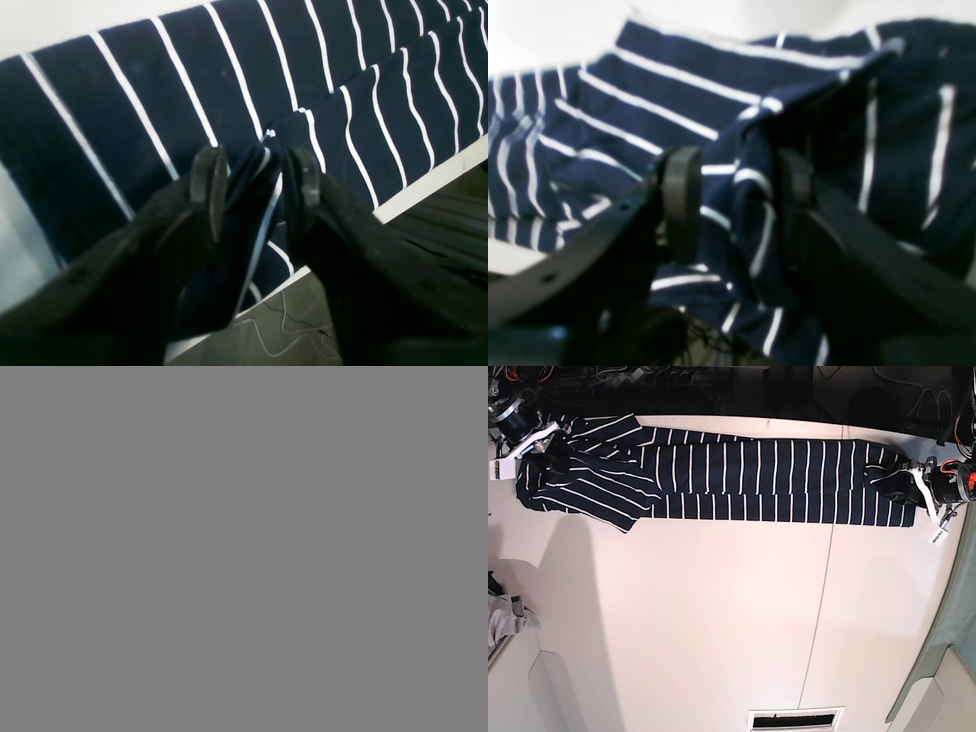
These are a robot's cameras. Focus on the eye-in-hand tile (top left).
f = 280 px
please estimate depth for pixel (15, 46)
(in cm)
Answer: 11.7
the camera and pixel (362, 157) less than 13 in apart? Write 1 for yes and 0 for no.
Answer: 1
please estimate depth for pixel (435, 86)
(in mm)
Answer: 203
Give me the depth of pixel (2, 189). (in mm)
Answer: 121
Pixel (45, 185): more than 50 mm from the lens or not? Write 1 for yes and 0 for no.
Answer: 1
